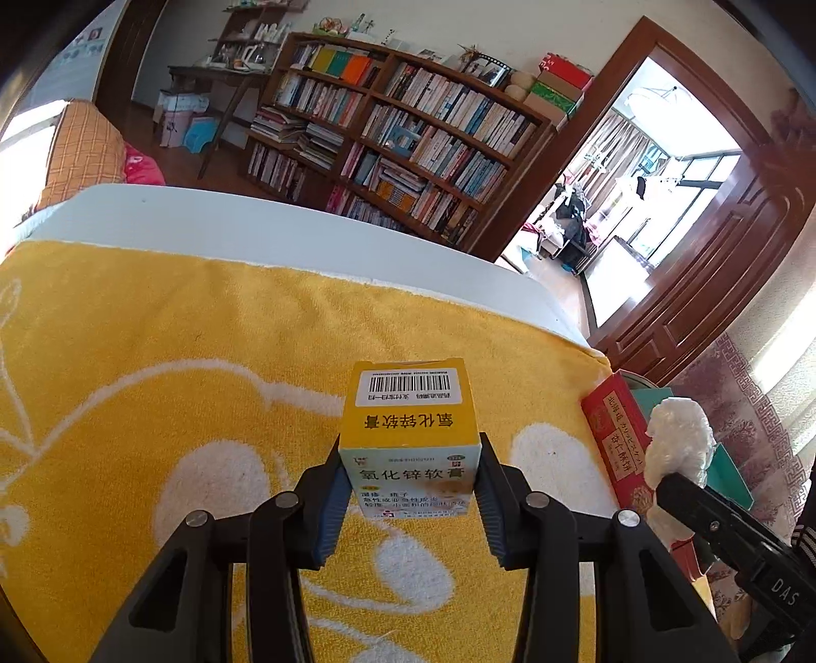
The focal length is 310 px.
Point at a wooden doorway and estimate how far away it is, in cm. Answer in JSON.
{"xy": [658, 189], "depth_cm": 203.5}
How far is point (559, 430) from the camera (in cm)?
26.5
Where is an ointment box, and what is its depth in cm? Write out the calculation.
Location: (410, 439)
Edge pixels: (339, 441), (479, 436)
Size in the image = √((479 - 339)² + (441 - 436)²) = 140 px
Physical size ≈ 4.4 cm
Distance = focal length × physical size / size in the image = 310 × 4.4 / 140 = 9.7 cm
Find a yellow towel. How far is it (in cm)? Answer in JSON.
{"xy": [178, 357], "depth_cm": 14.7}
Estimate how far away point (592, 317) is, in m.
3.119
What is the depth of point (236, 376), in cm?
16.0
